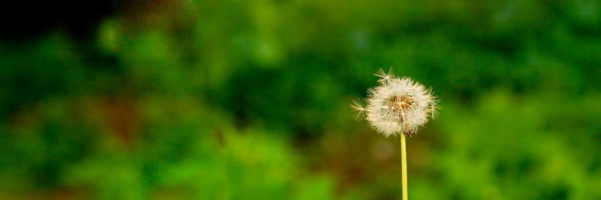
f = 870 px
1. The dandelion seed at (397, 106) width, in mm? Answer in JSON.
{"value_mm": 47}
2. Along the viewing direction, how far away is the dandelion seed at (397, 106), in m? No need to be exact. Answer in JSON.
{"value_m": 0.46}
